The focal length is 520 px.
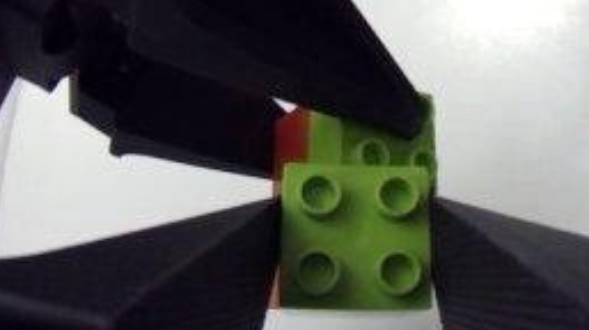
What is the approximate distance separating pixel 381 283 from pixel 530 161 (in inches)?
5.62

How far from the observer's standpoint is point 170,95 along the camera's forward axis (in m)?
0.174

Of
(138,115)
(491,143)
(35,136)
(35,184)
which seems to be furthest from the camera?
(35,136)

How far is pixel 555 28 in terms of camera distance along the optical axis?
21.3cm

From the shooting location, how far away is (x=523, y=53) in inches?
8.77

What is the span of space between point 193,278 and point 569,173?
183mm

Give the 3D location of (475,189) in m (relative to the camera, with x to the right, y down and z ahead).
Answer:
(0.081, 0.012, 0.225)

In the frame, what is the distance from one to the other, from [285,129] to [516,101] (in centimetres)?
11.6

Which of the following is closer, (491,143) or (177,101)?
(177,101)

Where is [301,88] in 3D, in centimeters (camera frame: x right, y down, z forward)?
(0.1, -1.7, 11.5)

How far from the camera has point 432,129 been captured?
0.456 feet

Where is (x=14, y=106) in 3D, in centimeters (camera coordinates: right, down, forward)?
(-45.1, -7.5, 74.9)

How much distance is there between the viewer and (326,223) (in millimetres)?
103

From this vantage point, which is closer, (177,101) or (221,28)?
(221,28)

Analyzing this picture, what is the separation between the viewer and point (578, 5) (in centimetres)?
20.7

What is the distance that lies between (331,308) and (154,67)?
0.112m

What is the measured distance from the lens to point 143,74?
17.3 cm

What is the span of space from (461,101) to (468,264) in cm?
17.7

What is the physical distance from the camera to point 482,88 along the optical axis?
0.234 meters

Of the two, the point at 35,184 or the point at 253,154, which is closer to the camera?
the point at 253,154

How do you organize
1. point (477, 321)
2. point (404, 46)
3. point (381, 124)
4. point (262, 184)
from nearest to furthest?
1. point (477, 321)
2. point (381, 124)
3. point (404, 46)
4. point (262, 184)

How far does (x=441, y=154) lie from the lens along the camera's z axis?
24.1cm

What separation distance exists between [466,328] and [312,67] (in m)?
0.064
